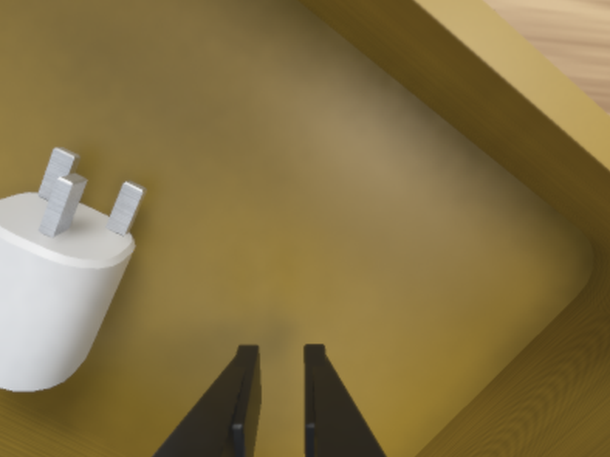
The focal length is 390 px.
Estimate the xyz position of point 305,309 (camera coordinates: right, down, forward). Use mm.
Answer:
(0, 31, 146)

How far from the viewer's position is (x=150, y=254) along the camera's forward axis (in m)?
0.14

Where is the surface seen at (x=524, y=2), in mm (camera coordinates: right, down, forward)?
(69, -70, 124)

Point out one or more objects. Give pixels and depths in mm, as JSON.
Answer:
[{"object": "plug", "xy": [39, 281], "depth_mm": 100}, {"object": "bin", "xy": [260, 220], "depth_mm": 135}]

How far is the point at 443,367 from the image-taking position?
155 millimetres

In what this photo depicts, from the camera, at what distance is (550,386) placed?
0.14m

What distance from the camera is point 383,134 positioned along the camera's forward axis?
0.13 metres

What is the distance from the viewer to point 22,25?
0.12 m

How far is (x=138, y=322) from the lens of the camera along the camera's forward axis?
0.476 feet

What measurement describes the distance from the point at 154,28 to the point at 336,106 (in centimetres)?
6.0

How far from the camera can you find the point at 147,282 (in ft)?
0.46

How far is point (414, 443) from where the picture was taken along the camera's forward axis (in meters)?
0.17

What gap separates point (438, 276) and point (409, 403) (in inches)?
2.24

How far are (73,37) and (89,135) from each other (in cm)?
2.9
